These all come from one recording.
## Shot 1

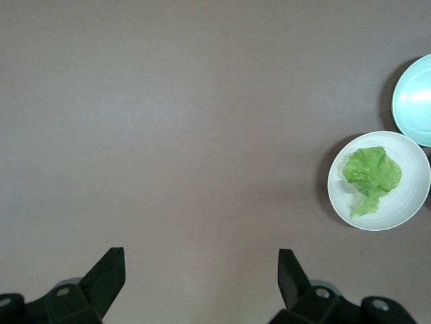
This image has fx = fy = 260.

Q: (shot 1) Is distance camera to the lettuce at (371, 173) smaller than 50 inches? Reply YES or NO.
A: YES.
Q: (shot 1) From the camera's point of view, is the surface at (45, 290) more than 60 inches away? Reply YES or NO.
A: NO.
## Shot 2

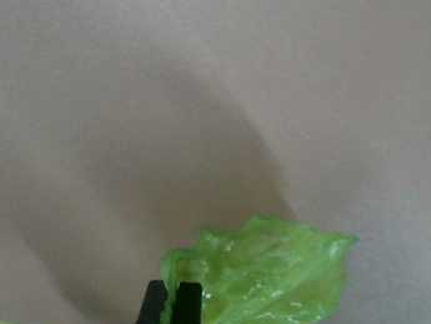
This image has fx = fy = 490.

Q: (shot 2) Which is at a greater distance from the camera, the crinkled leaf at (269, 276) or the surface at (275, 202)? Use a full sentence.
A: Checking the crinkled leaf at (269, 276) against the surface at (275, 202), the farther from the camera turns out to be the surface at (275, 202).
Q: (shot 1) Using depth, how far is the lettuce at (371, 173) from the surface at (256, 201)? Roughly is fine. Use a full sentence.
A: A string stretched from the lettuce at (371, 173) to the surface at (256, 201) would measure 10 inches.
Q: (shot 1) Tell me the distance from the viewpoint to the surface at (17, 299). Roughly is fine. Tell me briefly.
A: The depth of the surface at (17, 299) is 4 inches.
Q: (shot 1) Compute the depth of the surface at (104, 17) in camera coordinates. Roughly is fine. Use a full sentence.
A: From the look of it, the surface at (104, 17) is 22 inches from the camera.
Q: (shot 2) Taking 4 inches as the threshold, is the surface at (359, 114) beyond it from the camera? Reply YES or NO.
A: YES.
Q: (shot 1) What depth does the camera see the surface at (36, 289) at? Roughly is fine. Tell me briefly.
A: The surface at (36, 289) is at a depth of 26 inches.
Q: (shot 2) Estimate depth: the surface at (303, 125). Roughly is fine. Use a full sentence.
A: From the look of it, the surface at (303, 125) is 9 inches from the camera.
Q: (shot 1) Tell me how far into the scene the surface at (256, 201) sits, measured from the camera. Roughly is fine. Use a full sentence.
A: From the look of it, the surface at (256, 201) is 24 inches from the camera.
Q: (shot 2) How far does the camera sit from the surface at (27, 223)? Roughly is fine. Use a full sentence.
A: Along the camera's viewing axis, the surface at (27, 223) is 9 inches out.
